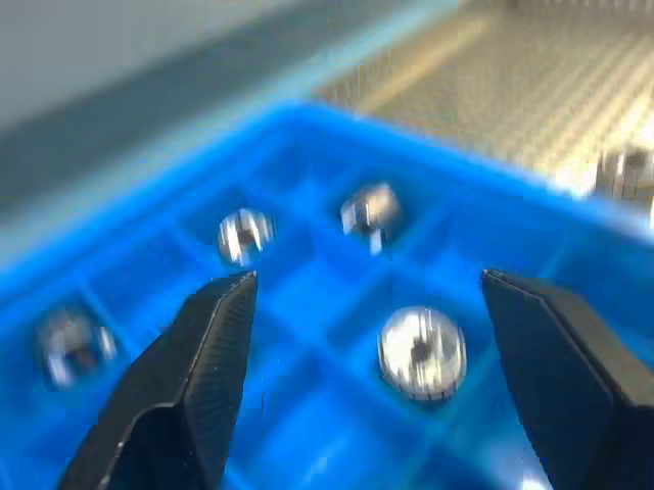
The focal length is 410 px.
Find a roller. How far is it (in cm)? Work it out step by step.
Pixel: (420, 353)
Endpoints: (377, 354), (465, 354)
Size in the image = 465 - 377 = 88 px
Physical size: about 3.4 cm
Depth = focal length * physical size / size in the image = 410 * 3.4 / 88 = 15.8 cm
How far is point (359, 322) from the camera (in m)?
0.18
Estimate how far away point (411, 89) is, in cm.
35.7
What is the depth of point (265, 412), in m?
0.16
